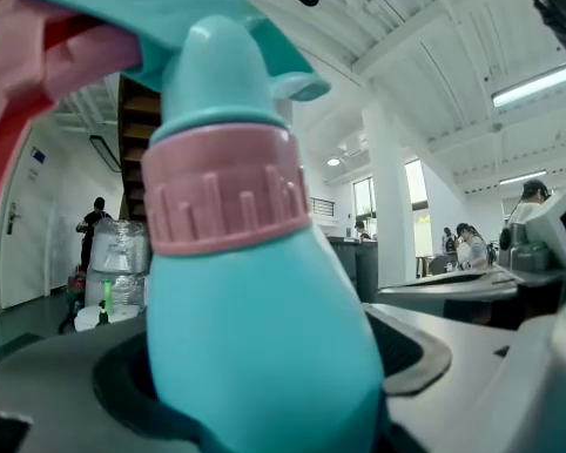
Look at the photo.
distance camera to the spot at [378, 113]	136 centimetres
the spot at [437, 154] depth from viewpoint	252 centimetres
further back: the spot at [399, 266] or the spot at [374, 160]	the spot at [374, 160]
